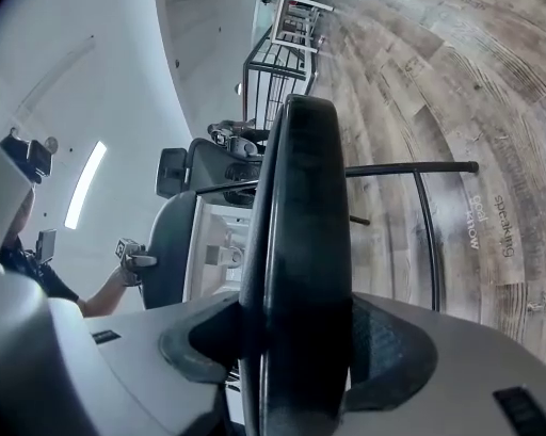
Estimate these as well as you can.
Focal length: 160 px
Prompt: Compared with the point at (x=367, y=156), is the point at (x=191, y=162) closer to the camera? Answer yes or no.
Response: no

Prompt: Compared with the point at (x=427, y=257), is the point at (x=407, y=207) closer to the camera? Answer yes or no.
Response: no

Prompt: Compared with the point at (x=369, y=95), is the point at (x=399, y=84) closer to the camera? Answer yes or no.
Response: yes

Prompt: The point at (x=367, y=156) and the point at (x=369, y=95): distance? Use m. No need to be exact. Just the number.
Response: 0.34

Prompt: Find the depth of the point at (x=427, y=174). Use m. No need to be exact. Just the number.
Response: 0.33

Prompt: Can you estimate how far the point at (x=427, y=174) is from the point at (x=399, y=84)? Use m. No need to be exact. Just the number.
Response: 0.40

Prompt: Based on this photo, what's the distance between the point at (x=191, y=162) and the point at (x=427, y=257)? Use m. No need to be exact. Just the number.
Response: 1.24

